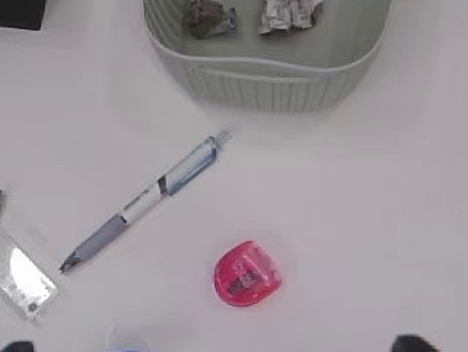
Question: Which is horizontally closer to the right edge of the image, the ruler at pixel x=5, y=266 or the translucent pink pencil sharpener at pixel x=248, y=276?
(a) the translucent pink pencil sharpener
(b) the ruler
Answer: (a)

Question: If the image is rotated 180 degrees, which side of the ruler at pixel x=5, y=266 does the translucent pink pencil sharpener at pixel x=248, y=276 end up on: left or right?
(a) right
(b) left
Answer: (b)

